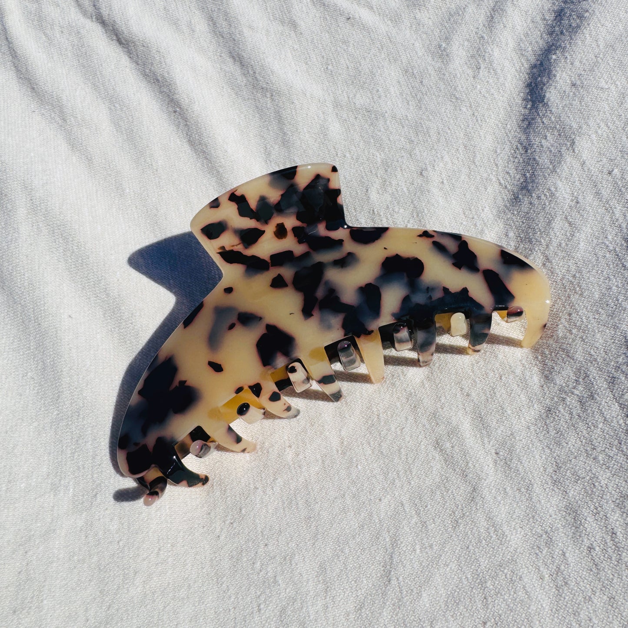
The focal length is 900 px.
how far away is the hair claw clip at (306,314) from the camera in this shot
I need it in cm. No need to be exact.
20cm

